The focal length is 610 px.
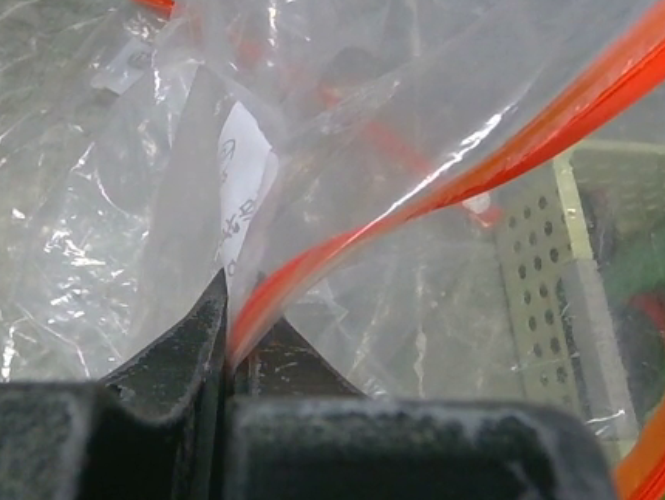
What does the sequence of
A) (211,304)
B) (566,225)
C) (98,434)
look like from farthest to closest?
(566,225) → (211,304) → (98,434)

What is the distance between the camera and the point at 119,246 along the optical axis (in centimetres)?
31.1

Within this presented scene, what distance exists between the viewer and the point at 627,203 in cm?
39.1

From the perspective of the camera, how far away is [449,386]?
34.9 centimetres

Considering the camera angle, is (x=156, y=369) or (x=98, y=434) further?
(x=156, y=369)

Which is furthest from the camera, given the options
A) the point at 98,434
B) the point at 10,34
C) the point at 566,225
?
the point at 10,34

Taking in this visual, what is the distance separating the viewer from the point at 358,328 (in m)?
0.340

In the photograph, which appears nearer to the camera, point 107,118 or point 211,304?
point 211,304

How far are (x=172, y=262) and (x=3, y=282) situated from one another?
8.4 cm

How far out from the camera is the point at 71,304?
29.4 cm

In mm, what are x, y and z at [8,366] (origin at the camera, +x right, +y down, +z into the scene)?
(-154, 56, 277)

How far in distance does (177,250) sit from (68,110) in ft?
0.346

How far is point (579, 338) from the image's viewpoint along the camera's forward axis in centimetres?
29.7

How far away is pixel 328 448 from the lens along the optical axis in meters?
0.038

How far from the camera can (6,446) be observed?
3.5cm

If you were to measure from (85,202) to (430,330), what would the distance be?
0.205m

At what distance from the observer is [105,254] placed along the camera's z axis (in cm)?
30.7

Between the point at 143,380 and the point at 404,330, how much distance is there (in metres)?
0.276

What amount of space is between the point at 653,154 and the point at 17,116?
0.346 metres

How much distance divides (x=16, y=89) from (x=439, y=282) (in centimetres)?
26.8

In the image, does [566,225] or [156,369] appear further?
[566,225]

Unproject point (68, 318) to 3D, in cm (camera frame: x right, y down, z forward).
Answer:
(-13.1, 3.4, 29.2)

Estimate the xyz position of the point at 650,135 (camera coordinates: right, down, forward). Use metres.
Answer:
(0.229, -0.084, 0.457)
